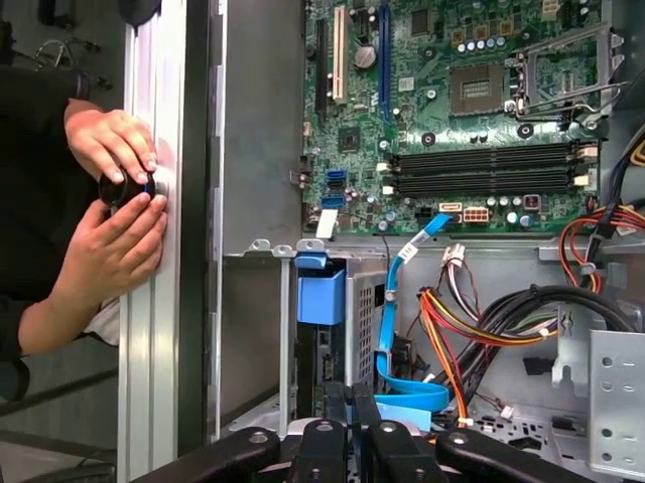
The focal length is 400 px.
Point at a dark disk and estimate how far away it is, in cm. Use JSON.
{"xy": [525, 131], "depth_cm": 30.8}
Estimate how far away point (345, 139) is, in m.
0.37
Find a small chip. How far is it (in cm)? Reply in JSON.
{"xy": [419, 17], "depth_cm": 34.3}
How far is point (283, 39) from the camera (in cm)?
35.8
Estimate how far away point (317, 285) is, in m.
0.23
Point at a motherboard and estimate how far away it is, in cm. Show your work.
Position in the image: (448, 106)
Edges: (304, 117), (593, 117)
Span in pixels = 593 - 304 = 289 px
True span ≈ 23.8 cm
Distance = focal length × true span / span in pixels = 400 × 23.8 / 289 = 32.9 cm
